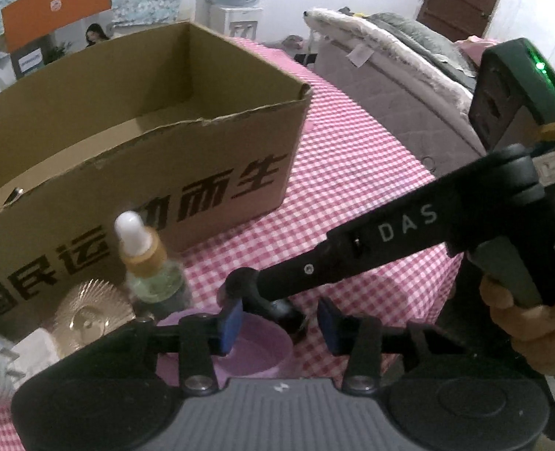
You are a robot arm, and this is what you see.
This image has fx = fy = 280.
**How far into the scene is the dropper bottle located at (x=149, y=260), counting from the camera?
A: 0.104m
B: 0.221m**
A

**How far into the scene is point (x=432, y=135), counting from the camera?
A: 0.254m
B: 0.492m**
B

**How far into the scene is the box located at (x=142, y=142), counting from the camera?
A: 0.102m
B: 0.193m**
A

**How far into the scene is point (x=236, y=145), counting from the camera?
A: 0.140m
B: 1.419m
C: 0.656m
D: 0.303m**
A

